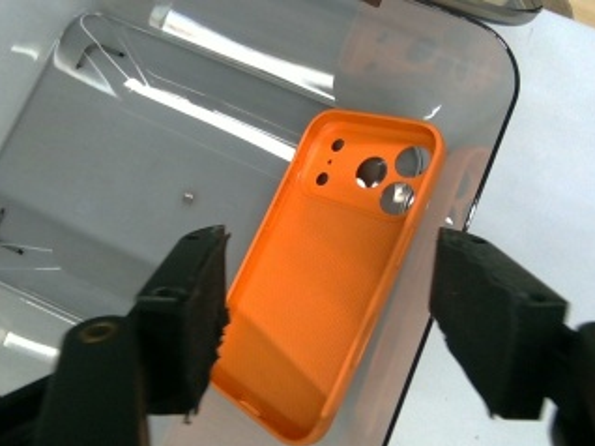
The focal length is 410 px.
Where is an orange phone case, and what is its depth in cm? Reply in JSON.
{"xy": [333, 282], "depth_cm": 19.3}
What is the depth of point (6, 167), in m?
0.230
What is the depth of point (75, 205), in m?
0.227
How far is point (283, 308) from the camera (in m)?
0.202
